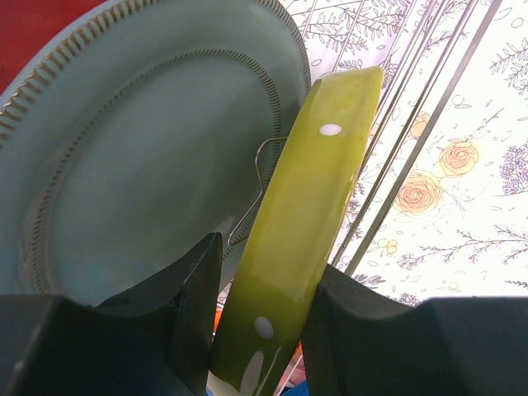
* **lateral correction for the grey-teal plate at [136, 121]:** left
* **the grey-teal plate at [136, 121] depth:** 5 inches
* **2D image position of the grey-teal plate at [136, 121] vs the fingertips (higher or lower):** higher
